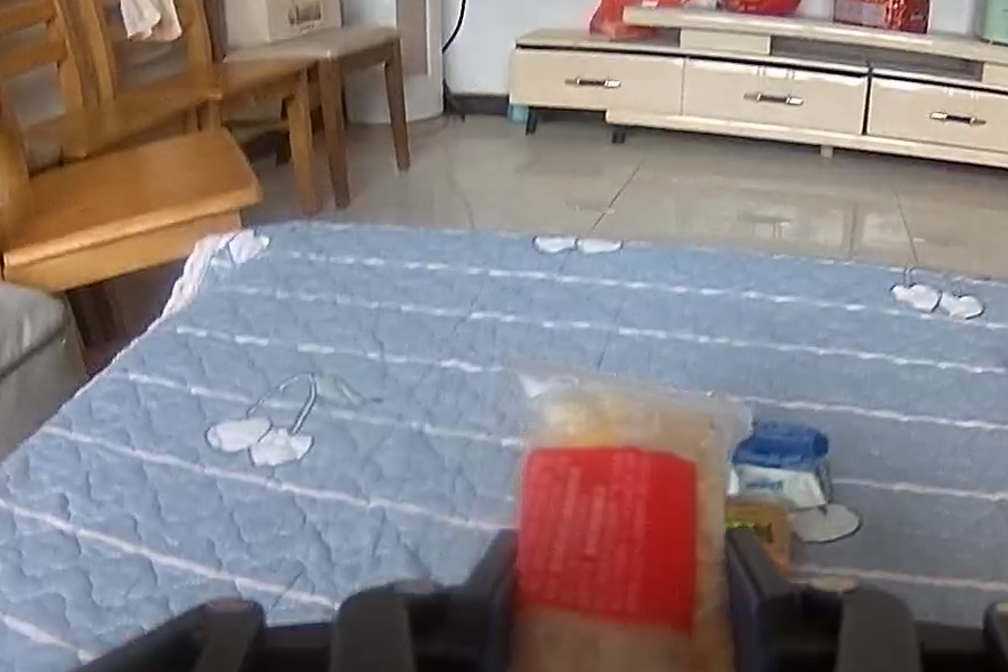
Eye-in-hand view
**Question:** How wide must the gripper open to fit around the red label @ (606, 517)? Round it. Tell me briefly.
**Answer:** The span of the red label @ (606, 517) from edge to edge is 3 cm.

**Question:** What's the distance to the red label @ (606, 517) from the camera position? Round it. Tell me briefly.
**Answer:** The red label @ (606, 517) has a depth from the camera of 14 cm.

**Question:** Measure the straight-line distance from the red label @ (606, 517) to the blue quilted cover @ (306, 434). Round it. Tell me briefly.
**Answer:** Going straight from the red label @ (606, 517) to the blue quilted cover @ (306, 434) covers 36 cm.

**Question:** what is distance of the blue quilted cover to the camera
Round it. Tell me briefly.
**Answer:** From the viewpoint of this photo, the blue quilted cover is 45 cm away.

